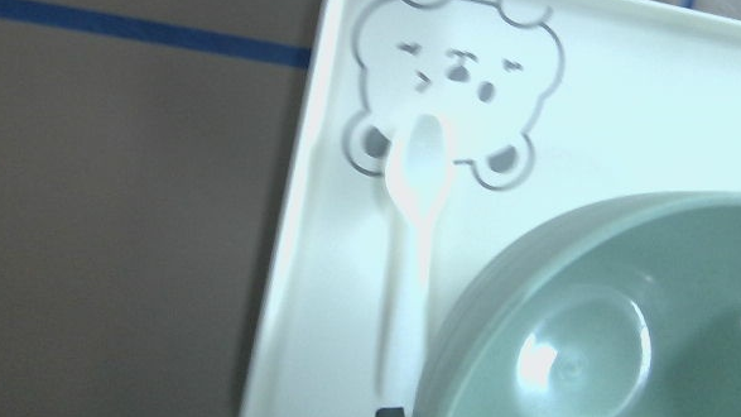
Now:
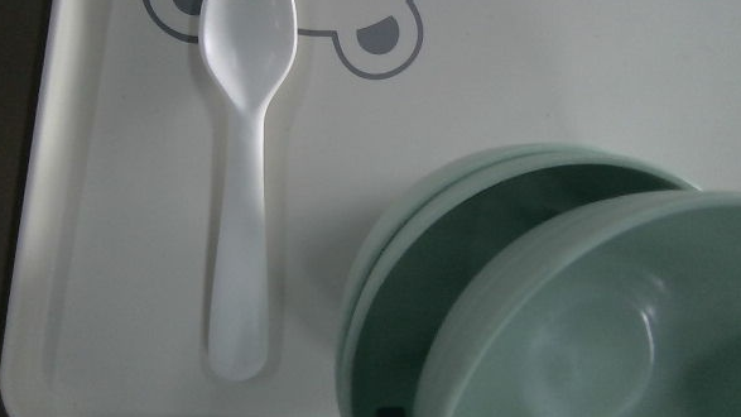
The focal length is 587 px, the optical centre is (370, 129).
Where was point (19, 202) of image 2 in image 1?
[262, 293]
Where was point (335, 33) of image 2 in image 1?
[473, 161]
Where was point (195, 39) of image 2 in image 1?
[378, 175]
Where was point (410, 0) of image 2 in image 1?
[524, 133]
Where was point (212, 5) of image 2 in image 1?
[397, 154]
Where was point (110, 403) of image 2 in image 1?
out of view
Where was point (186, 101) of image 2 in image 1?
[373, 216]
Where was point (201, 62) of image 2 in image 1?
[383, 189]
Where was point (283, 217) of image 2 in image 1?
[436, 292]
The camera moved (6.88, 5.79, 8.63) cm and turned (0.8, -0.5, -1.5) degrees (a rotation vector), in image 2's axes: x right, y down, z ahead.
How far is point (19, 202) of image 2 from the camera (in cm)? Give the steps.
In image 1: (262, 293)
Lens distortion: small
Without the rotation = (262, 293) rotated by (-0.8, 0.5, 1.5) degrees = (262, 299)
Shift in x = 262 - 19 = 243 px
Pixels from centre = 262 - 370 = -108 px
Depth = (focal length · move right - pixels from centre · move ahead) / shift = (587 · 6.88 - (-108) · 8.63) / 243 = (4038.56 - (-932.04)) / 243 = 4970.6 / 243 = 20.5 cm
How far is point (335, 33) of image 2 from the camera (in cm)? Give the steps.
In image 1: (473, 161)
Lens distortion: small
Without the rotation = (473, 161) rotated by (-0.8, 0.5, 1.5) degrees = (477, 172)
Shift in x = 477 - 335 = 142 px
Pixels from centre = 477 - 370 = 107 px
Depth = (focal length · move right - pixels from centre · move ahead) / shift = (587 · 6.88 - 107 · 8.63) / 142 = (4038.56 - 923.41) / 142 = 3115.15 / 142 = 21.9 cm
